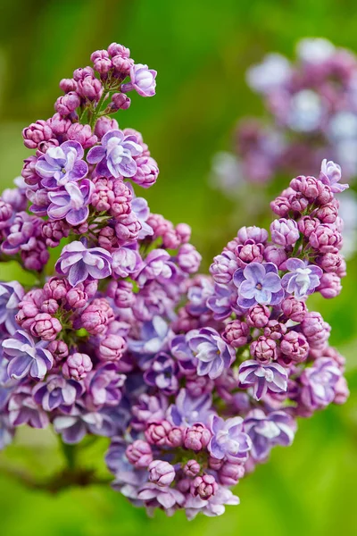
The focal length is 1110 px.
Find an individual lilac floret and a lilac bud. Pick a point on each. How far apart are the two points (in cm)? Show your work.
Individual lilac floret: pixel (83, 263), depth ≈ 39.9 cm
Lilac bud: pixel (294, 346), depth ≈ 39.9 cm
Difference in the image plane ≈ 8.1 cm
Depth difference = 39.9 − 39.9 = 0.0 cm
Total distance = √(difference in the image plane² + depth difference²) = √(8.1² + 0.0²) = 8.1 cm
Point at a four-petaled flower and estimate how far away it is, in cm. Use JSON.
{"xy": [115, 154], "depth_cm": 39.5}
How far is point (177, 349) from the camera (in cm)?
42.2
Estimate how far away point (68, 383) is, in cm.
41.7
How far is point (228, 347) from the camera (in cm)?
40.8
